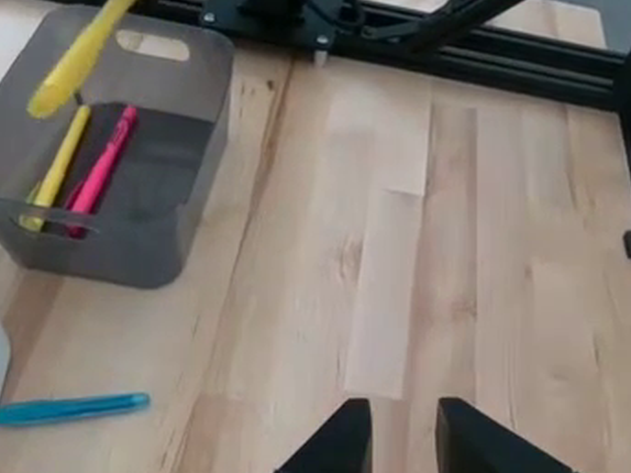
Check whether the yellow marker located at [68, 74] lies right of the TCP.
nope

Would the hand remain short of the pink marker located at [88, 189] following a 25 centimetres forward move along its axis?
yep

How much left-right adjustment before the fingers are lined up with the pink marker located at [88, 189]?
21.0 centimetres to the left

The yellow marker located at [68, 74]: how far in front of the fingers, along the direction the hand points?
23.7 centimetres

Which way, up or down in its own camera frame, should the end effector shift to point directly at the yellow marker located at [68, 74]?
up

